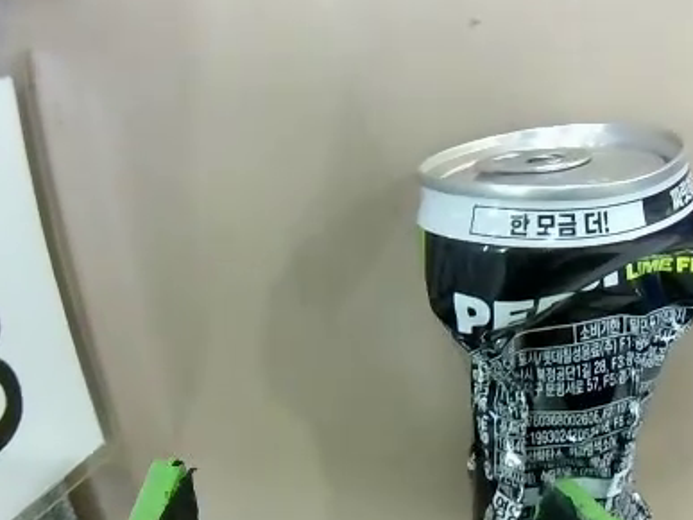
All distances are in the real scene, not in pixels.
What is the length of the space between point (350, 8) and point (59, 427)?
5.28 inches

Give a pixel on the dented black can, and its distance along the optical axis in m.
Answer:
(564, 373), 0.118 m

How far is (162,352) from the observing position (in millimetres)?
178

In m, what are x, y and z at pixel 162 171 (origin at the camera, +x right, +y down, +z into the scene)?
(-0.047, -0.023, 0.161)

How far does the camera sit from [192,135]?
15.7cm

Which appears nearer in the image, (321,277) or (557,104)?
(557,104)

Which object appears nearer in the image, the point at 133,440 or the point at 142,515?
the point at 142,515

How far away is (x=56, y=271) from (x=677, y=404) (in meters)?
0.181

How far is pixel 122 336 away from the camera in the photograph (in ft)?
0.583

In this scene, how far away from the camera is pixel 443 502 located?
0.187m

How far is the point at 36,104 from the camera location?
0.157 meters

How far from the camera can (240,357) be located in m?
0.176

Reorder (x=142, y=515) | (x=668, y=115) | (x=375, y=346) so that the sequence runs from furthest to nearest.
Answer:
(x=375, y=346) > (x=668, y=115) > (x=142, y=515)

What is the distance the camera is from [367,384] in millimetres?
175

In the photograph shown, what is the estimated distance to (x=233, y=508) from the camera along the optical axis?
195 millimetres

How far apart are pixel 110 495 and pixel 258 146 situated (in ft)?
0.422

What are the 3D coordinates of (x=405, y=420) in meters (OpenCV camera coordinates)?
(0.017, 0.045, 0.178)

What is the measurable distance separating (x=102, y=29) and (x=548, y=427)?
139 mm
